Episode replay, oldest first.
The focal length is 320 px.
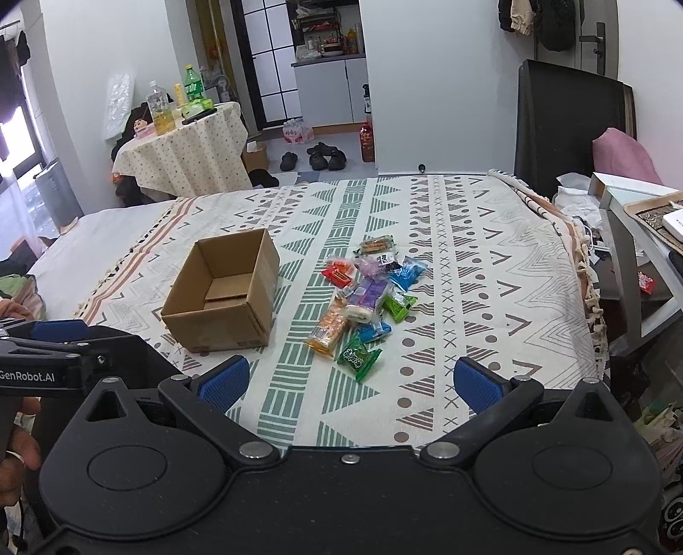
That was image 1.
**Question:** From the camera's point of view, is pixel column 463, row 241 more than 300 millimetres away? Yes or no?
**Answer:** yes

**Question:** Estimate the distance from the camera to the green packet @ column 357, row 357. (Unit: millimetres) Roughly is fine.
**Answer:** 405 millimetres

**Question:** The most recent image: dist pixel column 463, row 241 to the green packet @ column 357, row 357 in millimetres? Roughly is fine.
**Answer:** 336 millimetres

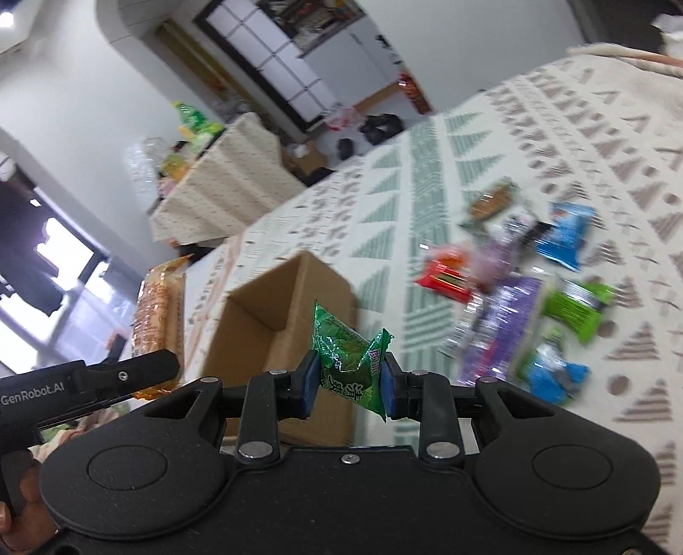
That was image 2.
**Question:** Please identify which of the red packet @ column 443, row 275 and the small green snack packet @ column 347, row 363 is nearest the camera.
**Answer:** the small green snack packet

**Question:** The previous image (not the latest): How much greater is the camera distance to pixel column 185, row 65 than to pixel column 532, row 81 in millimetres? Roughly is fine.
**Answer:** 853 millimetres

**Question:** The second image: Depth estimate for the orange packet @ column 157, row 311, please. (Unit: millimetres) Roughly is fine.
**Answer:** 173 millimetres

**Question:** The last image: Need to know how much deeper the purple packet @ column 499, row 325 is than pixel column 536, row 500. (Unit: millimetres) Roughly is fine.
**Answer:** 179 millimetres

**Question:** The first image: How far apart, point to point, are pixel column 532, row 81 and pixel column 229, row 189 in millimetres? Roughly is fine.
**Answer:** 1156 millimetres

